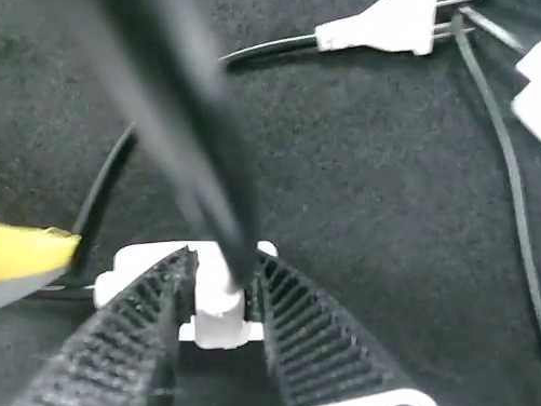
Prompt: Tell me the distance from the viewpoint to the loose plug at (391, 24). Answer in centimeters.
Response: Roughly 17.4 centimeters.

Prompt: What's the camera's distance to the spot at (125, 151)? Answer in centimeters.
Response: It's about 18.3 centimeters away.

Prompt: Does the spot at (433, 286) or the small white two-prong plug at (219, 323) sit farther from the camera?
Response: My answer is the spot at (433, 286).

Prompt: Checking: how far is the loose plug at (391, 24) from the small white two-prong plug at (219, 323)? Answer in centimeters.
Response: Roughly 11.9 centimeters in a straight line.

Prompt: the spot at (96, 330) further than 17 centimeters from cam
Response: No.

